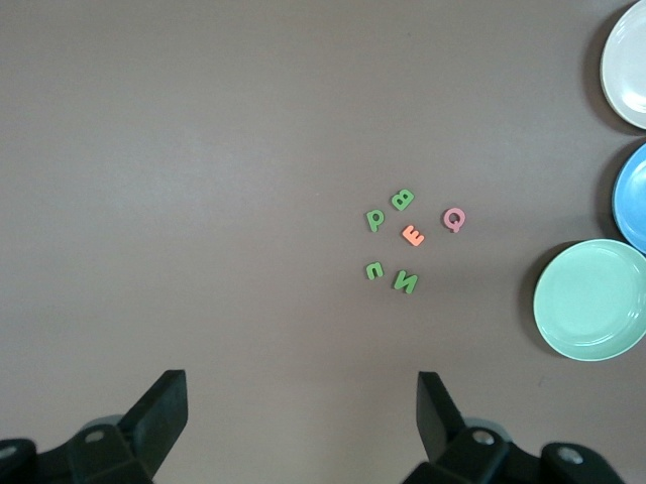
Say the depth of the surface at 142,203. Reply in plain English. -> The camera depth at the surface at 142,203 is 615 mm.
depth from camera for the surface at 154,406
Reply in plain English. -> Along the camera's viewing axis, the surface at 154,406 is 122 mm out.
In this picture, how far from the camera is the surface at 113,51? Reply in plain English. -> The picture puts the surface at 113,51 at a depth of 586 mm.
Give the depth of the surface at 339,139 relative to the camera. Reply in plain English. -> In this image, the depth of the surface at 339,139 is roughly 606 mm.
